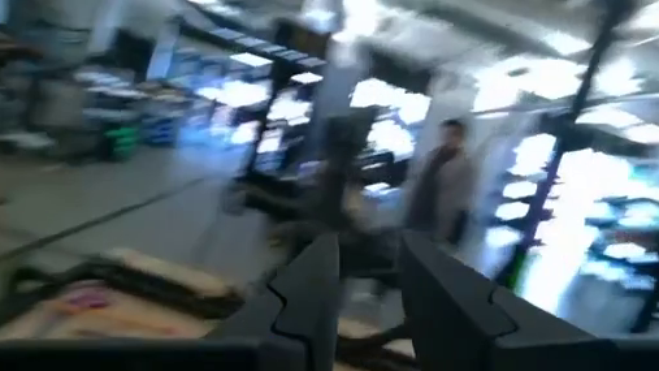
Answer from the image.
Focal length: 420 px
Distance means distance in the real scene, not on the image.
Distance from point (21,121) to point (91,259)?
about 14.6 feet
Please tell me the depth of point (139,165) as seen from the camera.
about 17.0 feet
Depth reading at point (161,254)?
about 9.9 feet
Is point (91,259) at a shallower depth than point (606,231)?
yes
